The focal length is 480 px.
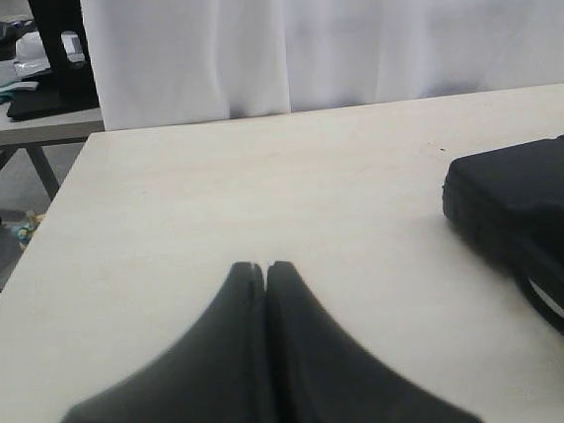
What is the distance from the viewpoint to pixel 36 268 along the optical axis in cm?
43.4

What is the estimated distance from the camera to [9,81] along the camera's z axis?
0.826 metres

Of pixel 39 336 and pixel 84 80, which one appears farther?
pixel 84 80

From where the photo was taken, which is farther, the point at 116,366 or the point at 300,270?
the point at 300,270

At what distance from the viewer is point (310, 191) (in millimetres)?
508

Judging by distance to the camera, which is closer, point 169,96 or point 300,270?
point 300,270

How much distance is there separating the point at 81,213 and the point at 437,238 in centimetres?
35.3

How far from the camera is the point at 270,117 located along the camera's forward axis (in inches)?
26.50

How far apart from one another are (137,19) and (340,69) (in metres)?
0.272

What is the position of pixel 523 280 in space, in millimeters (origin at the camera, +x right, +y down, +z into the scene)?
(176, 50, 366)

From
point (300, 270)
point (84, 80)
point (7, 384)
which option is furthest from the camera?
point (84, 80)

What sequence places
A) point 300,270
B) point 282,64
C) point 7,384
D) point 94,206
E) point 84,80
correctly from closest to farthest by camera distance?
point 7,384 < point 300,270 < point 94,206 < point 282,64 < point 84,80

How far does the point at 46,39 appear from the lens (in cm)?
71.7

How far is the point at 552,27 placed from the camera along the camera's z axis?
659mm

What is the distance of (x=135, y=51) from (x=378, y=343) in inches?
18.51

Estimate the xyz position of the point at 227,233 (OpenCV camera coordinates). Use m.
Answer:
(-0.052, 0.020, 0.457)

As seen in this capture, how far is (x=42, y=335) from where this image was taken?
1.208 feet

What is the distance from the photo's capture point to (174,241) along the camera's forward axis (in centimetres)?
45.3

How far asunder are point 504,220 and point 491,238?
0.016 meters

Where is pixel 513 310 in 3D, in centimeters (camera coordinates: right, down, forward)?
(16.5, 7.0, 35.8)

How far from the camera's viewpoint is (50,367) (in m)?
0.343

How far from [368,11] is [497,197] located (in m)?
0.355

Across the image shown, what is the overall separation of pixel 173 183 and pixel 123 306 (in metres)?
0.186
